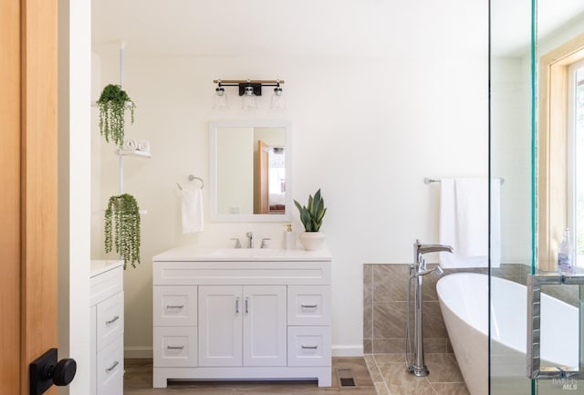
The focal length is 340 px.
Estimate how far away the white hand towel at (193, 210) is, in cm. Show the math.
Edges: (191, 188), (192, 233)
True size ≈ 37.3 cm
Apparent size = sqrt((192 - 191)^2 + (233 - 188)^2) = 45 px
Depth = focal length * true size / apparent size = 340 * 37.3 / 45 = 281.8 cm
